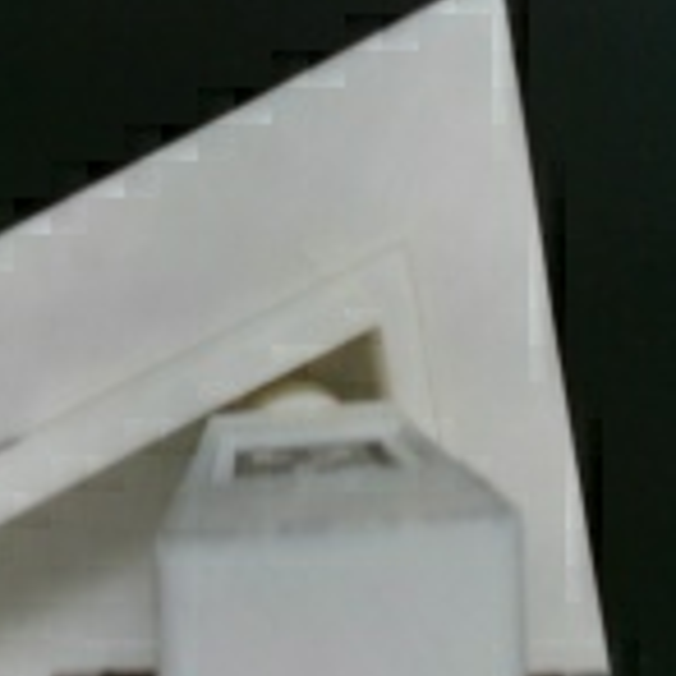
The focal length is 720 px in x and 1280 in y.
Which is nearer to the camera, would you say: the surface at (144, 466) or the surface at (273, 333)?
the surface at (273, 333)
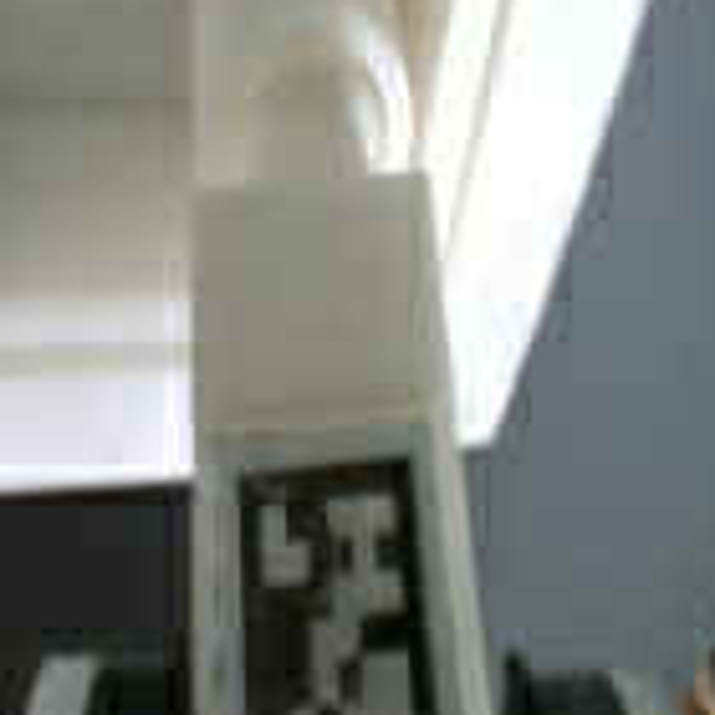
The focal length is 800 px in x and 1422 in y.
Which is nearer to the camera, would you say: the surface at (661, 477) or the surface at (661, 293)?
the surface at (661, 293)
